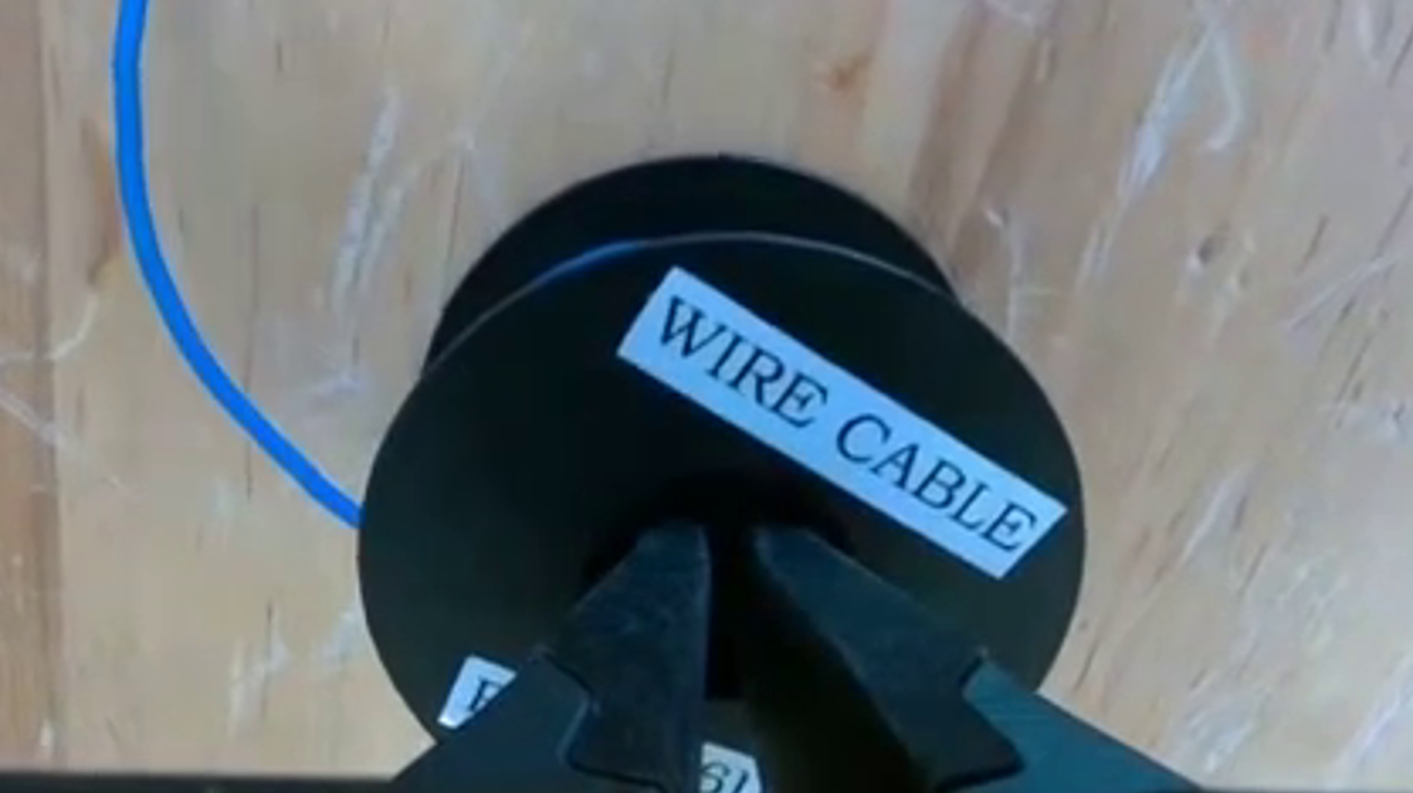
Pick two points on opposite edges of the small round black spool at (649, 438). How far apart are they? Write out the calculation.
Physical size ≈ 6.3 cm
Edges: (378, 462), (1049, 404)
Size in the image = √((1049 − 378)² + (462 − 404)²) = 674 px
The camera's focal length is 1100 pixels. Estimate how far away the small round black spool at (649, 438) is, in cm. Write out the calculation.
Distance from the camera = focal length × physical size / size in the image = 1100 × 6.3 / 674 = 10.3 cm
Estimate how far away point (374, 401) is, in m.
0.130
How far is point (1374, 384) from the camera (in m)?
0.126
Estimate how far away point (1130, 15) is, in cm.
11.2
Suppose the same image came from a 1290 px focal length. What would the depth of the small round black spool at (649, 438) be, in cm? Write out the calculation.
Distance from the camera = focal length × physical size / size in the image = 1290 × 6.3 / 674 = 12.1 cm
